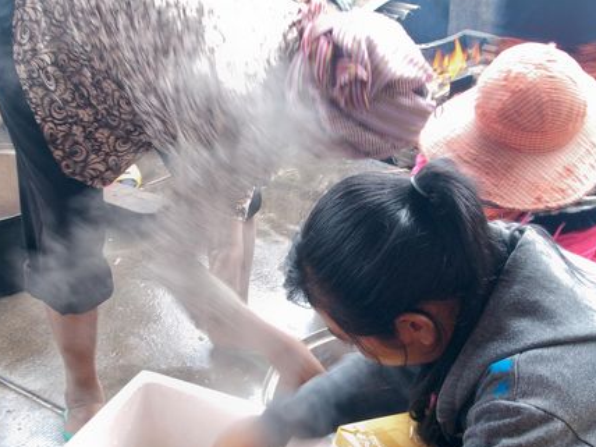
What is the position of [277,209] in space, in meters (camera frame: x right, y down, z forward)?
(-0.10, -0.07, 4.34)

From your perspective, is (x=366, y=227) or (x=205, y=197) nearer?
(x=366, y=227)

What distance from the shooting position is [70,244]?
2.52m

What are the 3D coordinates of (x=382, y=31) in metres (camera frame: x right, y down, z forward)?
(0.19, -0.42, 1.90)

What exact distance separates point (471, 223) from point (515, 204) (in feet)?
2.24

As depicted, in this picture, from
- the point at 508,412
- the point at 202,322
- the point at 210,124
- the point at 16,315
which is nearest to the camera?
the point at 508,412

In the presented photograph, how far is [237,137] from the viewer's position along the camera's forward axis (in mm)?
2005

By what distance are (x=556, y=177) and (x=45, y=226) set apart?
4.76 feet

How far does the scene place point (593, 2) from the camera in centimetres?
306

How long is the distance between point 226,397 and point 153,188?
7.10ft

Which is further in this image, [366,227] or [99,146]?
[99,146]

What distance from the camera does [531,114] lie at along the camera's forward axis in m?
2.07

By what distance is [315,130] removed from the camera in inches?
78.0

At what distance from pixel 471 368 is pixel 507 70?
971mm

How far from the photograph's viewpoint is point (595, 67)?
3161mm

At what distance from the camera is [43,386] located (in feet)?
10.2

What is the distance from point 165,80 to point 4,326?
1778 millimetres

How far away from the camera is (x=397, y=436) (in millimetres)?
1747

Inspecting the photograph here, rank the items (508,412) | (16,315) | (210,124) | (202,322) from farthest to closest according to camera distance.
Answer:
(16,315) > (202,322) > (210,124) > (508,412)

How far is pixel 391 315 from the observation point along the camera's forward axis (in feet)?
4.69

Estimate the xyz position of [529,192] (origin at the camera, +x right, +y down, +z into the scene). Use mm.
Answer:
(565, -73, 2057)

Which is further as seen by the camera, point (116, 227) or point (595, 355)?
point (116, 227)

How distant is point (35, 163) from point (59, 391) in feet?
3.50
